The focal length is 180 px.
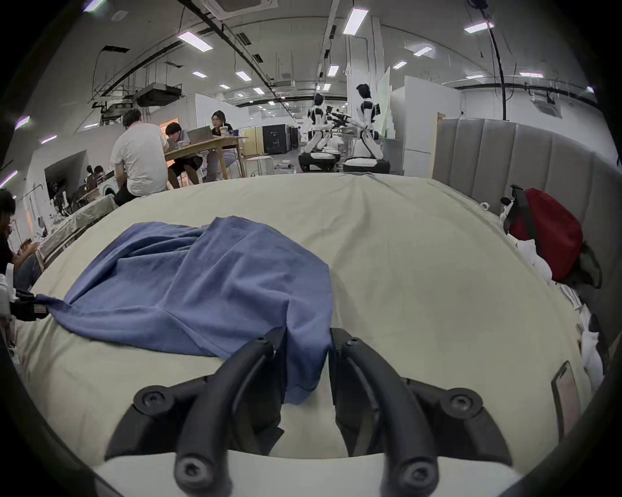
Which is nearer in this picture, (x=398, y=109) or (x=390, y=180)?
(x=390, y=180)

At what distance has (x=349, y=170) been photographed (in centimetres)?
251.8

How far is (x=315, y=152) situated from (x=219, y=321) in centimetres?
364.8

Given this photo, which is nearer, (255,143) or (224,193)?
(224,193)

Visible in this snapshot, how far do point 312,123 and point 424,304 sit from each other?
11.979 ft

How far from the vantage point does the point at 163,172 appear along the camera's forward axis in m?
1.22

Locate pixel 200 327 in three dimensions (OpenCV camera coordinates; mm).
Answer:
(-96, 68, 132)

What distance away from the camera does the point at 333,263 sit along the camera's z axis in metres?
0.25

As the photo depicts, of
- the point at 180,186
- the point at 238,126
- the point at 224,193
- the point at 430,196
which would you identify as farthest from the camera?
the point at 238,126

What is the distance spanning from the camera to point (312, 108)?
271.1cm

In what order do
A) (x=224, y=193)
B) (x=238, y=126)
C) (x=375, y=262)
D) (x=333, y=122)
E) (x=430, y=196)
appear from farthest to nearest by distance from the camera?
(x=238, y=126)
(x=333, y=122)
(x=224, y=193)
(x=430, y=196)
(x=375, y=262)

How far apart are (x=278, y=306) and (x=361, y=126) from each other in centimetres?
271.1

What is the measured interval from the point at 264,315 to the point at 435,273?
231mm

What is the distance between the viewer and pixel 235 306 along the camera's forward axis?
0.484ft

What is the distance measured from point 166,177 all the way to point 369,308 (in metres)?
1.91

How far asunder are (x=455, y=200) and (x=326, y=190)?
462 mm

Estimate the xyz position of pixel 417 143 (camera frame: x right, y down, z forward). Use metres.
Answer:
(1.587, -1.576, 2.172)

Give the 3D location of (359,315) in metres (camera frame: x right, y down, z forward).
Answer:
(0.050, 0.070, 0.180)

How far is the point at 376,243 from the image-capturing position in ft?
0.96

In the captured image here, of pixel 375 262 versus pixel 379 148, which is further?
pixel 379 148

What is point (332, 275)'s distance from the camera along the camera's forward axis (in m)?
0.23

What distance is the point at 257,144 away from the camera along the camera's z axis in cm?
640.6

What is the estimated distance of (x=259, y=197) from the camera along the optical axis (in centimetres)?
52.4
